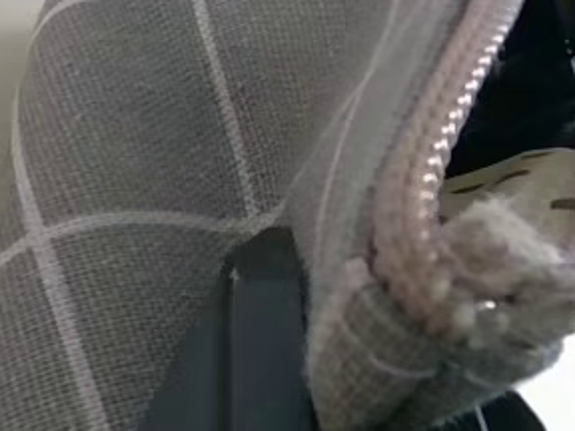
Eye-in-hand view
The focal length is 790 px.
How far does point (204, 370) sit from point (302, 280), in cm? Approximately 1.3 cm
Could you estimate how much farther point (90, 156) is from the camera than point (432, 136), in cm? Approximately 3.8 cm
Point (390, 0) or point (302, 280): which one is nearer the camera? Point (302, 280)
Kindly provide the distance between point (184, 218) and point (390, 0). Answer in cm. Approximately 3.9 cm
